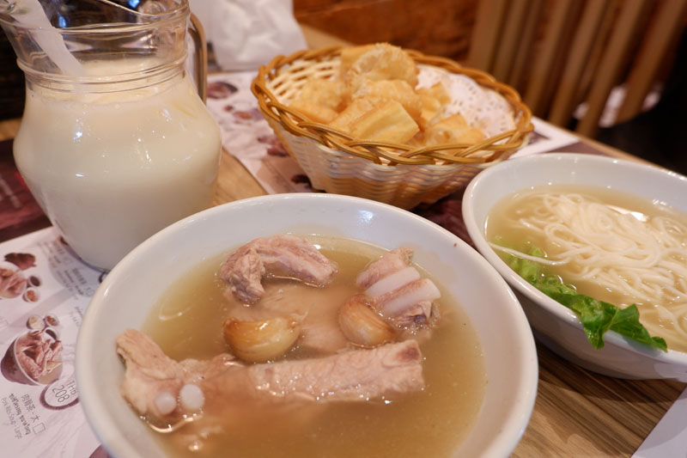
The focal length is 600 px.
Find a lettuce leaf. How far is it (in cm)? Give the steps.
Position in the image: (586, 306)
Endpoints: (508, 258), (666, 351)
Size in pixels = sqrt((666 - 508)^2 + (351 - 258)^2) = 183 px
Physical size ≈ 8.1 cm
Depth = focal length * physical size / size in pixels = 600 * 8.1 / 183 = 26.6 cm
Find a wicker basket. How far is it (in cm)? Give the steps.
Position in the image: (378, 157)
Endpoints: (259, 108), (507, 157)
Size in pixels = sqrt((507 - 259)^2 + (157 - 108)^2) = 253 px
Physical size ≈ 15.3 cm
Depth = focal length * physical size / size in pixels = 600 * 15.3 / 253 = 36.3 cm
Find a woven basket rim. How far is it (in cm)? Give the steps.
Position in the image: (398, 149)
Endpoints: (256, 97), (526, 136)
Size in pixels = sqrt((526 - 256)^2 + (136 - 97)^2) = 273 px
Physical size ≈ 16.5 cm
Depth = focal length * physical size / size in pixels = 600 * 16.5 / 273 = 36.3 cm
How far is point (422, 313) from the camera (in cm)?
28.4
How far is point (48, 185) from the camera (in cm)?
29.8
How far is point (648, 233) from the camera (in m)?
0.37
